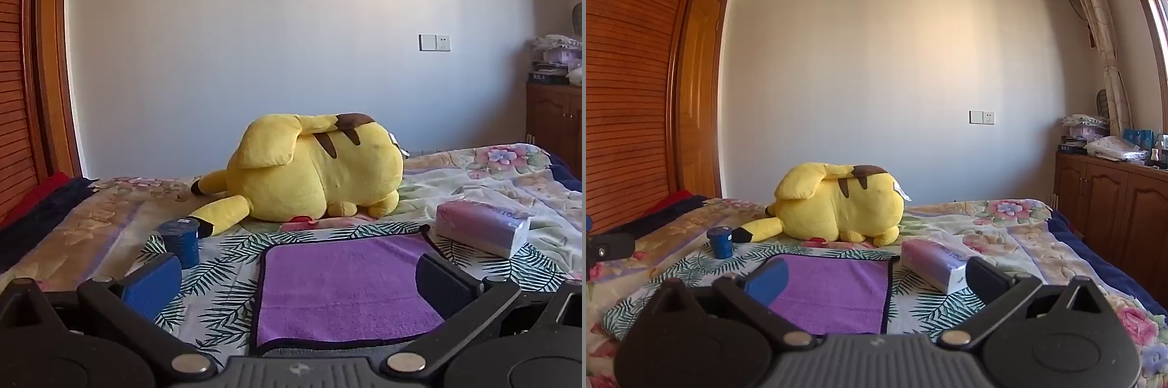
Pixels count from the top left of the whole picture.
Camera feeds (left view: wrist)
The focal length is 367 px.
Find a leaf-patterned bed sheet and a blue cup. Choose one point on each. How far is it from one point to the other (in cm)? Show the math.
Leaf-patterned bed sheet: at (220, 288), depth ≈ 48.1 cm
Blue cup: at (183, 241), depth ≈ 52.0 cm
Gap across the image ≈ 8.5 cm
Depth gap = 52.0 − 48.1 = 3.9 cm
Total distance = √(gap across the image² + depth gap²) = √(8.5² + 3.9²) = 9.4 cm
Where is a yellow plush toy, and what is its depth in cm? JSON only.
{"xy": [313, 171], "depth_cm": 73.5}
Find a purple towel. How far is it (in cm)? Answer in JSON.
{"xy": [344, 291], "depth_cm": 45.7}
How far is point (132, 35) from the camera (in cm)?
157.4
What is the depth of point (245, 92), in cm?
168.1
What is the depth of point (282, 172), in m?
0.711
